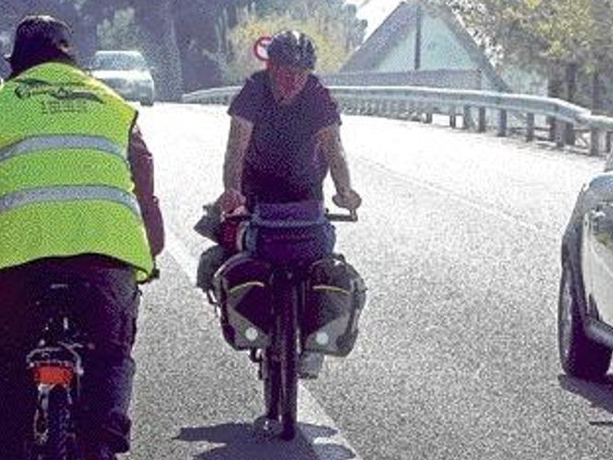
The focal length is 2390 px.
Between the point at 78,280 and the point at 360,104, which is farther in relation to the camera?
the point at 360,104

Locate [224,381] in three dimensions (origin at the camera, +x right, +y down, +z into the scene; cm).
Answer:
(-45, 83, 1318)

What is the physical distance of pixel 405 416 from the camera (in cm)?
1178

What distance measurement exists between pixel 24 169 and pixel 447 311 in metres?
9.43

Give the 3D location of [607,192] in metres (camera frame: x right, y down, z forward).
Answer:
(1.46, -0.18, 11.57)

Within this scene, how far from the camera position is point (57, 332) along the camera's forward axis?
733cm

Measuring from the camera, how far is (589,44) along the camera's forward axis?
7436cm

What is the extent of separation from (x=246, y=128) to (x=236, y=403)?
6.26 feet

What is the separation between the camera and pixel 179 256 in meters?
21.0

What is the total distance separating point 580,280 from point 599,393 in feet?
2.70

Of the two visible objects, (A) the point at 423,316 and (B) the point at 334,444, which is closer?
(B) the point at 334,444

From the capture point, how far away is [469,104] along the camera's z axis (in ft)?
171

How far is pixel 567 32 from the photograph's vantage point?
2908 inches

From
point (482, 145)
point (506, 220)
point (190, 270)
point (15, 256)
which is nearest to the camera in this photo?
point (15, 256)

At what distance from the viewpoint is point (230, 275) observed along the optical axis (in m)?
10.9

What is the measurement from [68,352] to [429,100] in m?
49.5

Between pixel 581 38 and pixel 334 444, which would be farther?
pixel 581 38

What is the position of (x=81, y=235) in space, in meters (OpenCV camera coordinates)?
(-0.69, 0.02, 7.28)

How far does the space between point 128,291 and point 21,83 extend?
0.80 meters

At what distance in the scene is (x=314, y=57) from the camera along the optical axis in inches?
429

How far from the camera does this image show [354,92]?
70.0 m

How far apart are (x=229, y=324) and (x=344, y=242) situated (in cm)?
1184

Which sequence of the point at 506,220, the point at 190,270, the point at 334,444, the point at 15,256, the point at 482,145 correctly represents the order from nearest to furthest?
the point at 15,256
the point at 334,444
the point at 190,270
the point at 506,220
the point at 482,145
